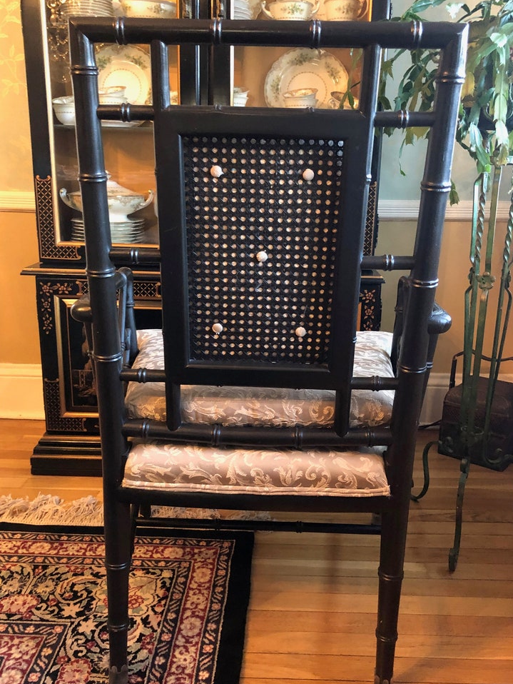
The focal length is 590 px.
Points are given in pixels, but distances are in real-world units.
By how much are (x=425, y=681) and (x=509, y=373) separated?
140cm

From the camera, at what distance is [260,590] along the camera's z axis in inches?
57.3

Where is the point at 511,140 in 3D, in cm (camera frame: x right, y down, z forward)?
(58, -46, 133)

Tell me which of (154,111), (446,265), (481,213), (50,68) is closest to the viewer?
(154,111)

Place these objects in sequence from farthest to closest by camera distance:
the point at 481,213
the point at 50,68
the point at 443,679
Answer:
the point at 50,68, the point at 481,213, the point at 443,679

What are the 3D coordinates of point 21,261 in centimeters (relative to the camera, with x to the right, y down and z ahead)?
(-89, -30, 224)

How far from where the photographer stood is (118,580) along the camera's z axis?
1133mm

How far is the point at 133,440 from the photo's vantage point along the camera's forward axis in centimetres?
110

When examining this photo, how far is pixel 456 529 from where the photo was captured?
5.00ft

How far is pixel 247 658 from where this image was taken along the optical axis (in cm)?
126

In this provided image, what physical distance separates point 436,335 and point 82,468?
1.35m

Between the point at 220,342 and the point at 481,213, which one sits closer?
the point at 220,342

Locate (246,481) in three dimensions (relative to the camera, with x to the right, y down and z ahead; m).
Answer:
(-0.02, 0.24, 1.05)

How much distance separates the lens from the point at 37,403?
2366 mm

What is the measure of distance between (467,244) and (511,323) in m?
0.36

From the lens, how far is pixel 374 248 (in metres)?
1.87

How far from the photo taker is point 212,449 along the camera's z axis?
1057mm

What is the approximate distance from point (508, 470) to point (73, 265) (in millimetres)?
1602

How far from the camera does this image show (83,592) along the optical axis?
1421 millimetres

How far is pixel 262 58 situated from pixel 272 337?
1.24 meters

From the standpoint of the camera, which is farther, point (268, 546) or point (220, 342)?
point (268, 546)

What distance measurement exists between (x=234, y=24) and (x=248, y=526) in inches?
40.2

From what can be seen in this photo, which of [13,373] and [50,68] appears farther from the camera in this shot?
[13,373]
